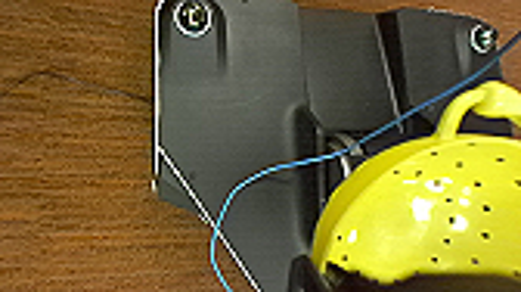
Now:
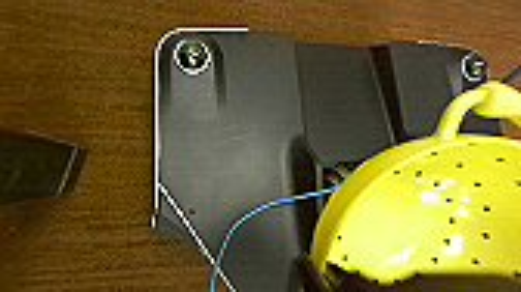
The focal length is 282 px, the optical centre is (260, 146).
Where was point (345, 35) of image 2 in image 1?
[352, 3]
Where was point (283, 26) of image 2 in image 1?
out of view
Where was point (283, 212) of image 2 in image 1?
[285, 180]
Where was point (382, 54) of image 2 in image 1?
[390, 23]
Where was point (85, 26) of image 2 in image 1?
out of view
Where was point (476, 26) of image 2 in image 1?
out of view
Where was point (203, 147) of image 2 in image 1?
[204, 112]
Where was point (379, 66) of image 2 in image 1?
[386, 34]
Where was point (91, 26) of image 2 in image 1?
out of view
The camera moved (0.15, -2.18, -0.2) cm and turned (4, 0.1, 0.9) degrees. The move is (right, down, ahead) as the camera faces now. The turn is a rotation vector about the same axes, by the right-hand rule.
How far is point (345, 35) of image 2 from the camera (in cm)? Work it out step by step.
In image 1: (352, 3)
Lens distortion: small
With the camera's turn undone = (352, 3) rotated by (-4, -0.1, -0.9) degrees = (346, 26)
Shift in y = 26 - 35 = -9 px, too small to triangulate
Estimated depth ≈ 65.5 cm
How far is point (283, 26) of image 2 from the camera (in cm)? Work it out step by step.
In image 1: out of view, so can't triangulate
Estimated depth ≈ 62.2 cm
